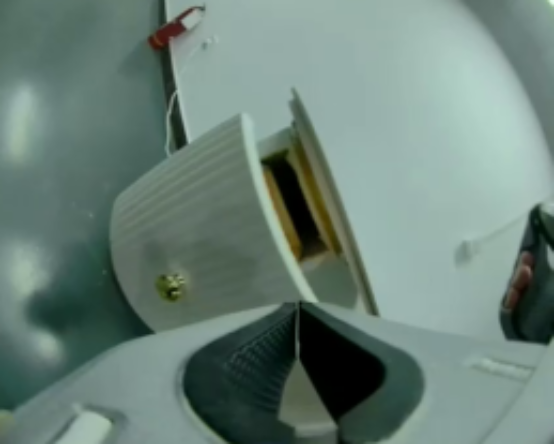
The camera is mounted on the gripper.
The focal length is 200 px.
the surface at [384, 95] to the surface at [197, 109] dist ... 105.0 cm
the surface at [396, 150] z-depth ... 78.4 cm
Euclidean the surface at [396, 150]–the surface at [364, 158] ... 16.0 cm
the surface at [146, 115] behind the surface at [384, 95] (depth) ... 15.5 cm
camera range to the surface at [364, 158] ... 83.1 cm
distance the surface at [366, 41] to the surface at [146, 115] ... 129.2 cm
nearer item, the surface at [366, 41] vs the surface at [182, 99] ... the surface at [366, 41]
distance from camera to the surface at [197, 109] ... 104.1 cm
